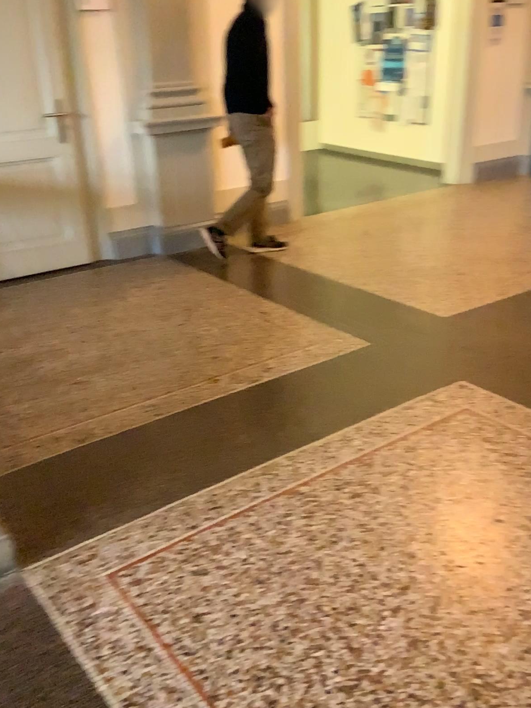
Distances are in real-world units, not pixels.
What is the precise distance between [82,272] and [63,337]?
46.6 inches

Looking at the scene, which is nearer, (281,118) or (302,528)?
(302,528)

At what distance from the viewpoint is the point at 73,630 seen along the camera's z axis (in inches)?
75.0

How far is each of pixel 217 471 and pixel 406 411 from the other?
85cm

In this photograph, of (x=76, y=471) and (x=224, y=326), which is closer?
(x=76, y=471)

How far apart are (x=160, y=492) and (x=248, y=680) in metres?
0.87

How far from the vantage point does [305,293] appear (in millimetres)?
4346

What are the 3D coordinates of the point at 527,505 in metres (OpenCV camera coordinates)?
(0.86, 0.50, 2.33)

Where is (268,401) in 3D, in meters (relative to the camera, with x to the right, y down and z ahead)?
(0.01, 0.20, 3.07)

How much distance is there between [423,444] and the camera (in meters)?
2.70

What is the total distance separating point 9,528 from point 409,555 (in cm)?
128

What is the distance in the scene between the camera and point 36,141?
4589mm

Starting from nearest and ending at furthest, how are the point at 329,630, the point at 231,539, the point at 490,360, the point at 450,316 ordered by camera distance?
the point at 329,630 < the point at 231,539 < the point at 490,360 < the point at 450,316

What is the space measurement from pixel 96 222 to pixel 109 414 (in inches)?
94.1

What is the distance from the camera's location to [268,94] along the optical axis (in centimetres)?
455

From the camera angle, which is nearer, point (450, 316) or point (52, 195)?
point (450, 316)

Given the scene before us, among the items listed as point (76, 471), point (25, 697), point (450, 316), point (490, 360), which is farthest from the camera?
point (450, 316)

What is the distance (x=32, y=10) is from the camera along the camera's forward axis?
434 centimetres

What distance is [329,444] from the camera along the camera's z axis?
2.72 metres

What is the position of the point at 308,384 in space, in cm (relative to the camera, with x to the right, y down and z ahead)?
(19, 14, 320)

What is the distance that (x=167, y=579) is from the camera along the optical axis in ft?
6.81

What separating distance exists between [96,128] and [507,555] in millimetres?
3979

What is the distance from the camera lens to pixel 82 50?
466 cm
